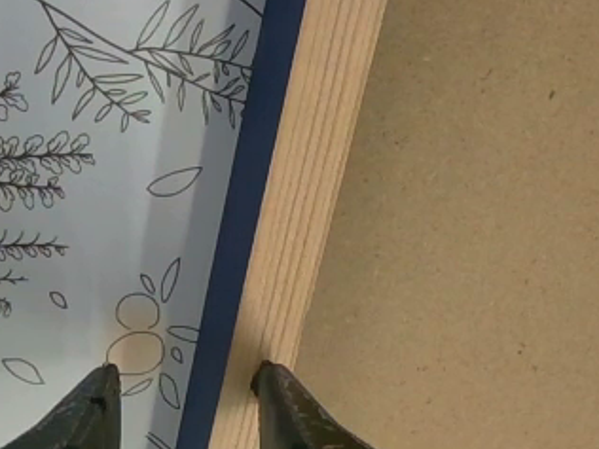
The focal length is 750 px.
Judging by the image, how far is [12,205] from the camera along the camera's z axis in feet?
0.451

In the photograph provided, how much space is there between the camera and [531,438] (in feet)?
0.667

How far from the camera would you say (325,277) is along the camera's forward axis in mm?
165

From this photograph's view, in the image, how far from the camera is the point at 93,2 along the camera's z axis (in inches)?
5.22

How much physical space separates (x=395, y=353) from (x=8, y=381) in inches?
3.49

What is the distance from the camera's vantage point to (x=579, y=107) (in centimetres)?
17.6

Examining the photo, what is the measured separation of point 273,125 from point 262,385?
4.8cm

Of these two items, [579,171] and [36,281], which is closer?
[36,281]

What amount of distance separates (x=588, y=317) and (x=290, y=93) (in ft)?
0.351

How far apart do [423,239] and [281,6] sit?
0.203ft

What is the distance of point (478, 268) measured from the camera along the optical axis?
0.589 feet

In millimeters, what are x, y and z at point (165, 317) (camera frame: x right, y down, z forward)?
(-29, 20, 158)

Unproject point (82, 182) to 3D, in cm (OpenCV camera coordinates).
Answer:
(-4.2, -0.8, 14.2)

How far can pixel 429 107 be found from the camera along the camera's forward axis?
16.2 cm

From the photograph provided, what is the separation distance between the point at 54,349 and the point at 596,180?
0.129m

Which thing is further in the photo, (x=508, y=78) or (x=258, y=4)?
(x=508, y=78)

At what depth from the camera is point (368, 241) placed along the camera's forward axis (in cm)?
16.6

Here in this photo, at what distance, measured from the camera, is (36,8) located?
0.129m

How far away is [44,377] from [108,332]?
17 mm

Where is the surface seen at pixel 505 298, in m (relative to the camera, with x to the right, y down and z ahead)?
(0.049, 0.018, 0.185)

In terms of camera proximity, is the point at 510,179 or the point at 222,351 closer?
the point at 222,351
